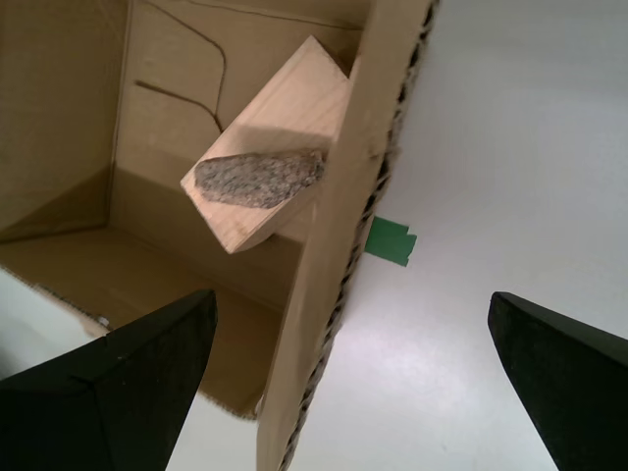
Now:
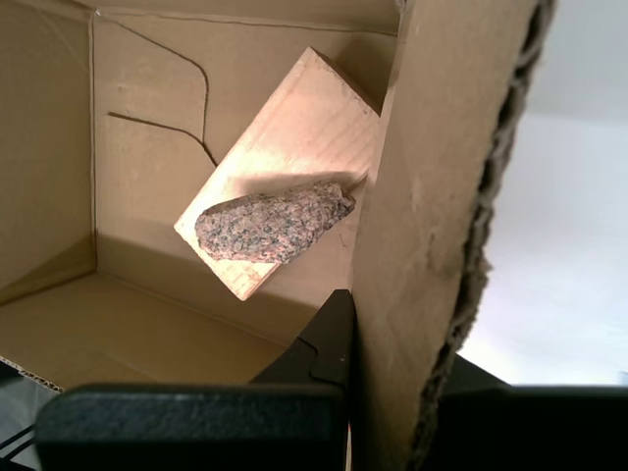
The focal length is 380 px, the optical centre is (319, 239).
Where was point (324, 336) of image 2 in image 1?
on the gripper
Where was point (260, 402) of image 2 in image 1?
on the gripper
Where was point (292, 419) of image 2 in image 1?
on the gripper
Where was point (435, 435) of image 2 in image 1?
on the gripper
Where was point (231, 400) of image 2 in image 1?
on the gripper
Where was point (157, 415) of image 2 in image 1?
on the gripper
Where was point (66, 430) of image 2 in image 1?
on the gripper
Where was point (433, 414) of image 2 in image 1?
on the gripper
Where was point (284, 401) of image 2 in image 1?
on the gripper
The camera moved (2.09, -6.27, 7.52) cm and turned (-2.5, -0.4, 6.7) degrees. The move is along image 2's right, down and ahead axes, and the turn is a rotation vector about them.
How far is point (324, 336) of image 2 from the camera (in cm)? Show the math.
Same point in image 1: it moves with the camera, so can't triangulate
Estimated depth ≈ 7.4 cm
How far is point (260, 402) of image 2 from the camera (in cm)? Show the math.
Same point in image 1: it moves with the camera, so can't triangulate
Estimated depth ≈ 3.4 cm
